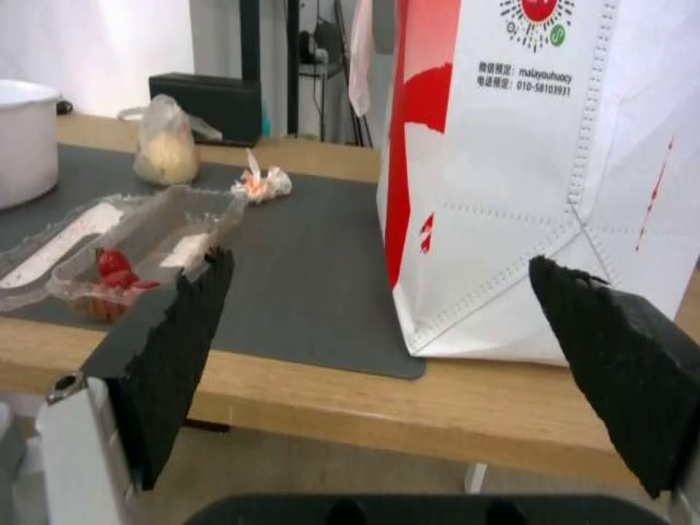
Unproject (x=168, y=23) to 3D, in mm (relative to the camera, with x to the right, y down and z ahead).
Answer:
(-422, -412, 812)

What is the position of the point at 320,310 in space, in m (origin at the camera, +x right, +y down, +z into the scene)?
(-0.030, 0.036, 0.342)

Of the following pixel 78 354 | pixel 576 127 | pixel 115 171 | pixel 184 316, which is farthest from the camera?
pixel 115 171

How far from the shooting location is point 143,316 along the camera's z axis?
0.289 feet

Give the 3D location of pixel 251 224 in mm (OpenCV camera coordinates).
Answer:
(-131, -36, 463)

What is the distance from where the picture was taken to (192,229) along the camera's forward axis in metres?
0.438

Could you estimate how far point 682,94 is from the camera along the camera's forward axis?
219 mm

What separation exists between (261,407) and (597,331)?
0.731 ft

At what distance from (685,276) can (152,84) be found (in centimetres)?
81.7

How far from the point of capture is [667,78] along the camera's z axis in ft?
0.713

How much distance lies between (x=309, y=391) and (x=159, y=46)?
2.733 ft

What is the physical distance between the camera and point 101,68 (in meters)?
0.854

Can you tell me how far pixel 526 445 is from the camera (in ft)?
0.845

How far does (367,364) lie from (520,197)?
15.1cm

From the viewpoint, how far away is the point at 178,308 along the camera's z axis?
9.5 cm

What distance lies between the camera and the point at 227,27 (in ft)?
3.173

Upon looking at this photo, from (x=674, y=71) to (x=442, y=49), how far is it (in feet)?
0.461

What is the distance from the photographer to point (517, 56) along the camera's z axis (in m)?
0.217

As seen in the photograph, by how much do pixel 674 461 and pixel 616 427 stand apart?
0.014 m

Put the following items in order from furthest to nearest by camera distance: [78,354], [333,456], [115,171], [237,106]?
[333,456] > [237,106] > [115,171] > [78,354]

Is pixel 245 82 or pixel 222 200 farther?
pixel 245 82

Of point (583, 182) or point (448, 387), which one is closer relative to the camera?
point (583, 182)

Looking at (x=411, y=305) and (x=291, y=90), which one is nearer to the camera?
(x=411, y=305)
